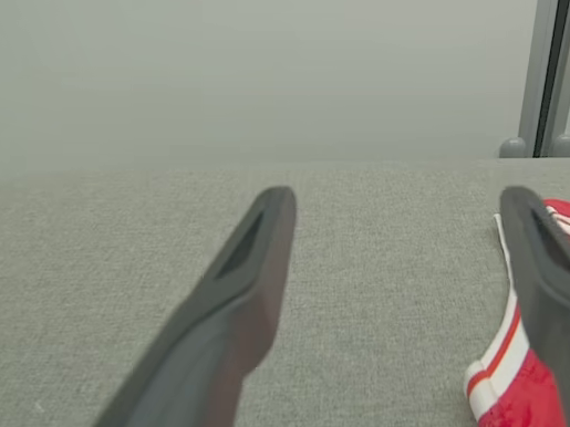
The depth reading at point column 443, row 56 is 0.69m.
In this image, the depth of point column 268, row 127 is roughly 0.76m.
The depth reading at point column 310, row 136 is 0.76m.
